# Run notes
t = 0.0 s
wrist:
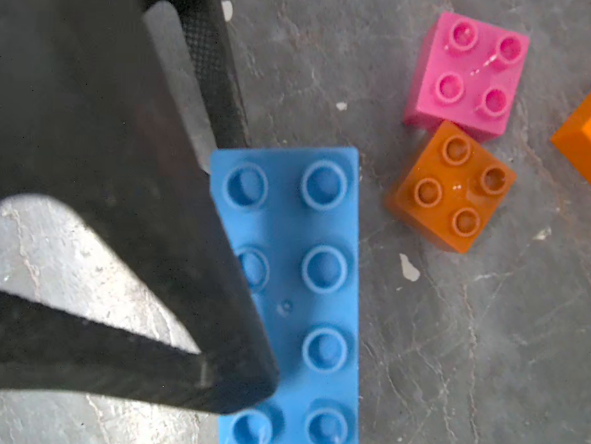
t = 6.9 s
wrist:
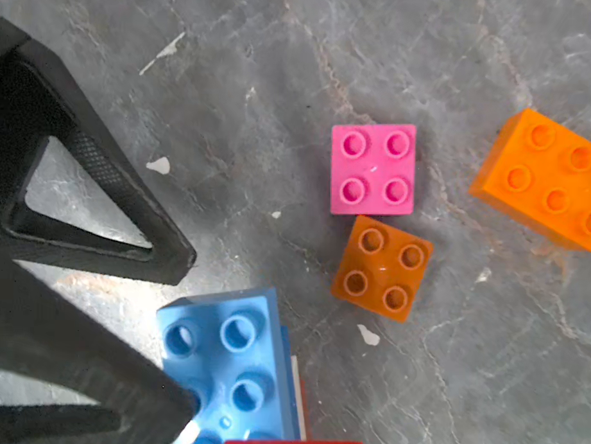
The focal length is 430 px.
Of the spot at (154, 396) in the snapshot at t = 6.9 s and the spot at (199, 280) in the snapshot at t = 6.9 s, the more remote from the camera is the spot at (199, 280) in the snapshot at t = 6.9 s.
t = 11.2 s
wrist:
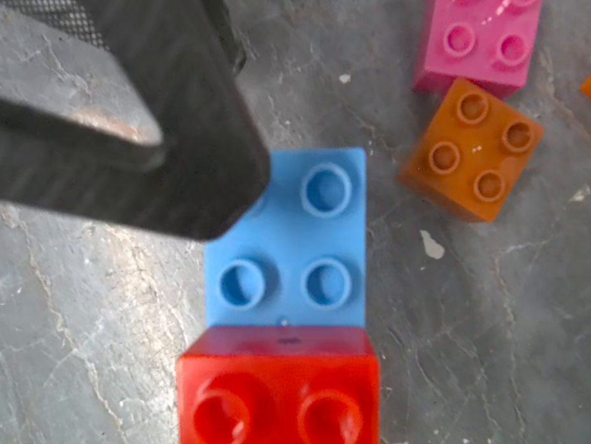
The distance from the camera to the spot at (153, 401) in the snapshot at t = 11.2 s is 6.4in.
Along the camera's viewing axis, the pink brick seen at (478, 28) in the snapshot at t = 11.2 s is 5.5in out.
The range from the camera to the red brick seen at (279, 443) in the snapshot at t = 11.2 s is 2.7in.
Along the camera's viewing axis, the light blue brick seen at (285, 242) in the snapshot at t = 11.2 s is 3.4in out.
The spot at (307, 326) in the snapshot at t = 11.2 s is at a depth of 3.3in.
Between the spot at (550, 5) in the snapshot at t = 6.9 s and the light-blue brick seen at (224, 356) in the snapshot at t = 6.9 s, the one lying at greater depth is the spot at (550, 5) in the snapshot at t = 6.9 s.
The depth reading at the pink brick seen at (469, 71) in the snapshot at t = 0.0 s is 6.0in.
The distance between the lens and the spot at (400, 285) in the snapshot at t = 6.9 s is 6.6in.
